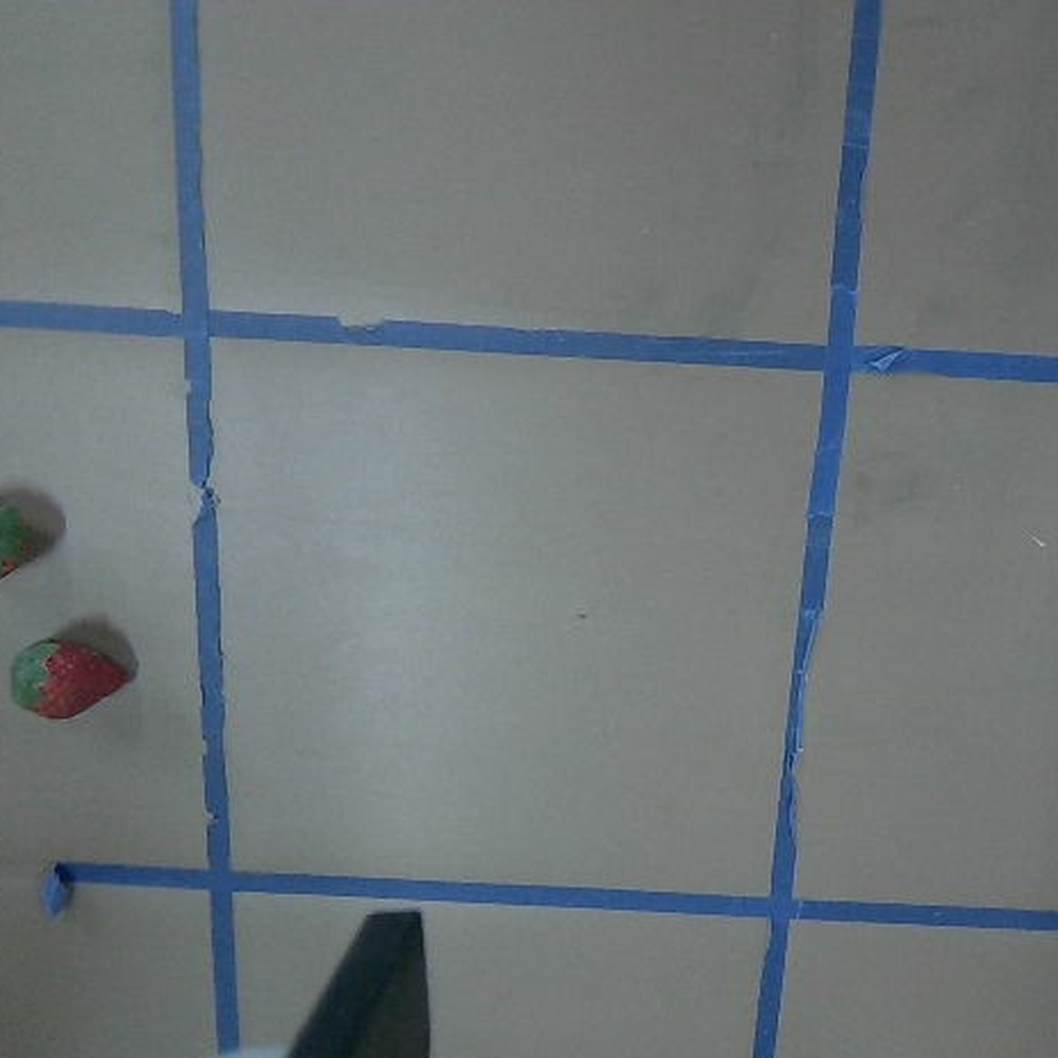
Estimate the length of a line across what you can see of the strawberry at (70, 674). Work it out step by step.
True size ≈ 2.8 cm
Opposite edges: (70, 642), (70, 715)
Size in pixels = 715 - 642 = 73 px
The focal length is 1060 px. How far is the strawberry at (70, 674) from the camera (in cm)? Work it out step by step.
Distance from the camera = focal length × true size / size in pixels = 1060 × 2.8 / 73 = 40.7 cm
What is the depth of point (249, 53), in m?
0.37
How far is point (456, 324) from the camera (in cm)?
39.6
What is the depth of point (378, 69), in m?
0.37
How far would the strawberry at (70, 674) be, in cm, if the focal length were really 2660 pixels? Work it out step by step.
Distance from the camera = focal length × true size / size in pixels = 2660 × 2.8 / 73 = 102.0 cm
